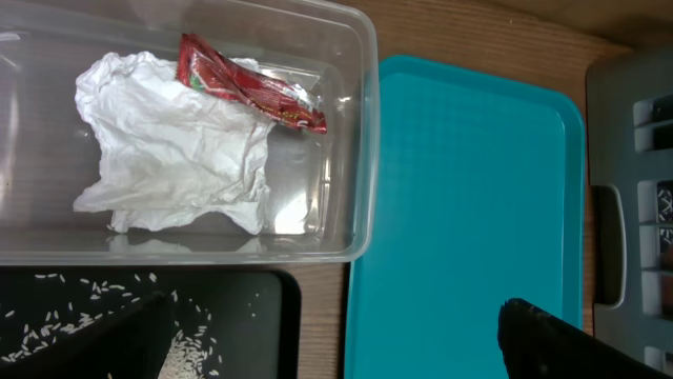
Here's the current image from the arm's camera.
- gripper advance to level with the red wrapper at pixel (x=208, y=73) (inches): 8.9
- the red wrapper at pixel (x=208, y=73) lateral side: left
